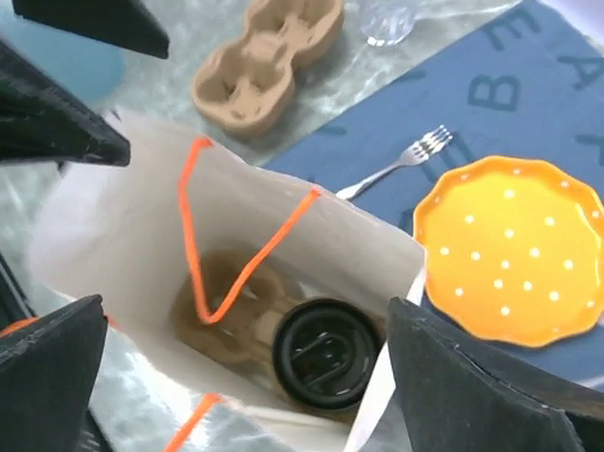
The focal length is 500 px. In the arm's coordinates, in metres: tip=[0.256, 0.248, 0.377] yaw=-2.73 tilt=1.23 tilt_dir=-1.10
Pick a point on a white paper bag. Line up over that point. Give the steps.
White paper bag: at (106, 237)
Going straight down, the gripper lands at: (310, 383)
Gap right in the picture ~ -0.128 m
Gap up in the picture ~ 0.090 m
Picture right, in the arm's axes = (cos(yaw), sin(yaw)) = (cos(-2.73), sin(-2.73)) = (-0.916, -0.400)
Picture up, in the arm's axes = (-sin(yaw), cos(yaw)) = (0.400, -0.916)
Move = gap right * picture right + gap up * picture up = -0.128 * (-0.916, -0.400) + 0.090 * (0.400, -0.916) = (0.153, -0.031) m
Target = tip + move = (0.256, 0.248) + (0.153, -0.031) = (0.409, 0.217) m
Distance to move = sqrt(0.153**2 + (-0.031)**2) = 0.156 m
Lined up before moving (within 0.02 m)? 0.156 >= 0.02, so no
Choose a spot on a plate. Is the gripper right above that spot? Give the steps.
Plate: at (522, 241)
Going straight down, the gripper lands at: (310, 383)
Gap right in the picture ~ 0.210 m
Gap up in the picture ~ 0.145 m
Picture right, in the arm's axes = (cos(yaw), sin(yaw)) = (cos(-2.73), sin(-2.73)) = (-0.916, -0.400)
Picture up, in the arm's axes = (-sin(yaw), cos(yaw)) = (0.400, -0.916)
Move = gap right * picture right + gap up * picture up = 0.210 * (-0.916, -0.400) + 0.145 * (0.400, -0.916) = (-0.134, -0.217) m
Target = tip + move = (0.256, 0.248) + (-0.134, -0.217) = (0.122, 0.031) m
Distance to move = sqrt((-0.134)**2 + (-0.217)**2) = 0.255 m
Lined up (within 0.02 m)? 0.255 >= 0.02, so no
